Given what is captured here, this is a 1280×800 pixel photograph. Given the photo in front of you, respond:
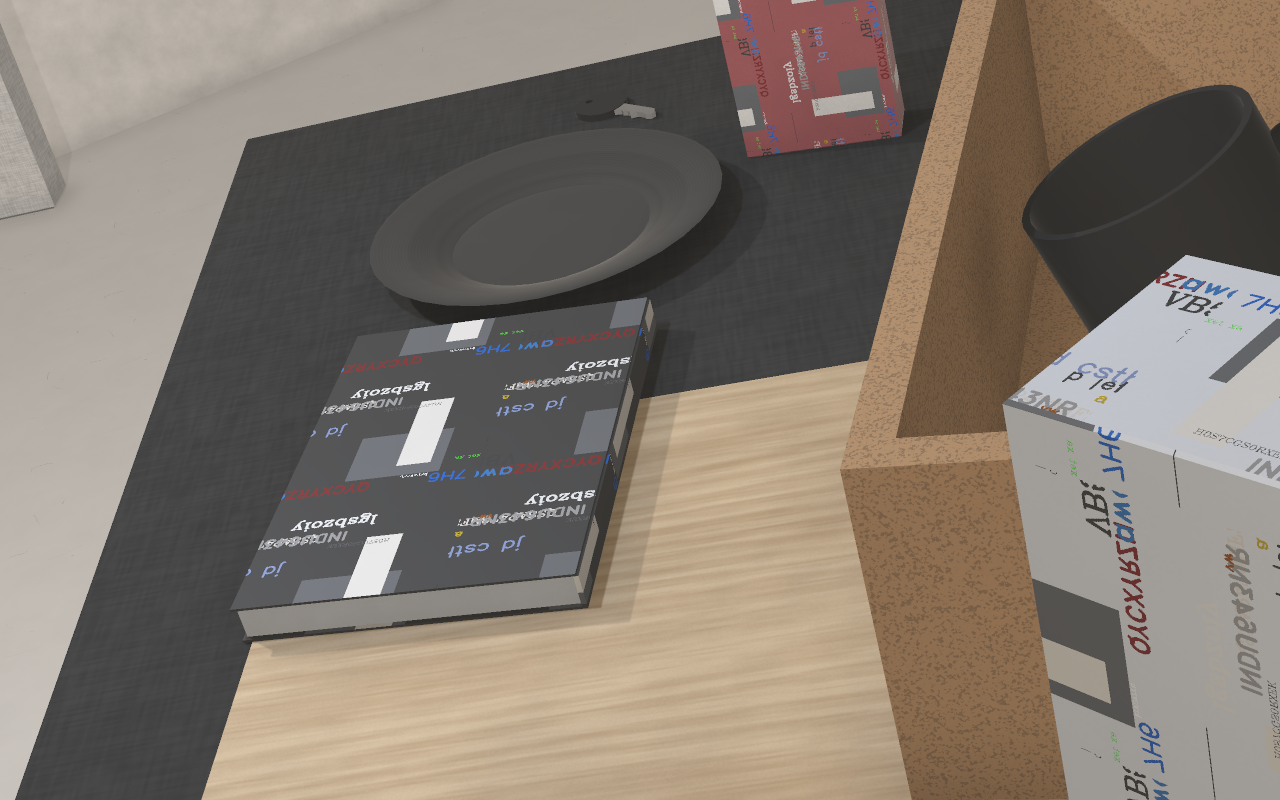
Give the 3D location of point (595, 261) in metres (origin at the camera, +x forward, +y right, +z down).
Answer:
(0.976, -0.020, -0.062)

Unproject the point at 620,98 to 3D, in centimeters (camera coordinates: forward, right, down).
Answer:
(112.7, -1.0, -15.7)

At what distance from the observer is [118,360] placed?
2572mm

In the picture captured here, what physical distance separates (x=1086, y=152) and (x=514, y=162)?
0.378 meters

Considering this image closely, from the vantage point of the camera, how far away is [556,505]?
0.791m

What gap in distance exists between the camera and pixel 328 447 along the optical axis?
2.837 feet

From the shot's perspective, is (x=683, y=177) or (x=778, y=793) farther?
(x=683, y=177)

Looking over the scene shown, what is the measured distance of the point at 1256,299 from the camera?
399mm

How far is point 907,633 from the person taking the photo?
0.606 meters

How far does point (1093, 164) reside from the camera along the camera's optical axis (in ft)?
2.500

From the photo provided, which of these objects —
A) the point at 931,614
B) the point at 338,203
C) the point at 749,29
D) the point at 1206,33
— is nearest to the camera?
the point at 931,614

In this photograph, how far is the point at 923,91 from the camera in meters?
1.059

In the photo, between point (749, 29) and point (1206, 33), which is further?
point (749, 29)

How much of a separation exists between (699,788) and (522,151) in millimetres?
478

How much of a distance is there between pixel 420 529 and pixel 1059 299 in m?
0.269

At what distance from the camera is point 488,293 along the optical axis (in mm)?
955

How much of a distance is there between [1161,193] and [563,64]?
2329 millimetres
